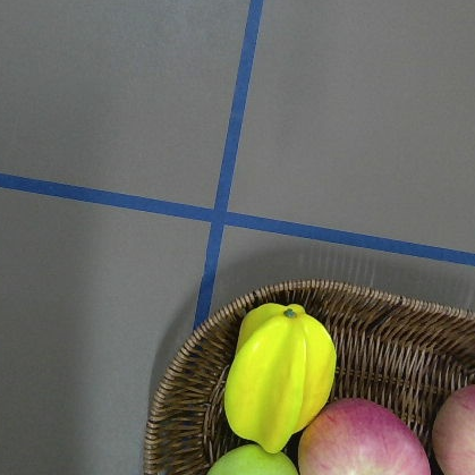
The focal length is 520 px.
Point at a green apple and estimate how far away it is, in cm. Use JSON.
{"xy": [248, 458], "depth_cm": 35.6}
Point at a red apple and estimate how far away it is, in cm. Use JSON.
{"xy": [356, 438], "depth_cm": 33.1}
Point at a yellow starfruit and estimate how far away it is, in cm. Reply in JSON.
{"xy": [281, 373], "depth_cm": 32.5}
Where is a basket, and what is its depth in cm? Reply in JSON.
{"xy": [407, 350], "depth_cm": 39.7}
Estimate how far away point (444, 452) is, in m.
0.353
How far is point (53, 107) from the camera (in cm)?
38.5
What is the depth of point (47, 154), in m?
0.385
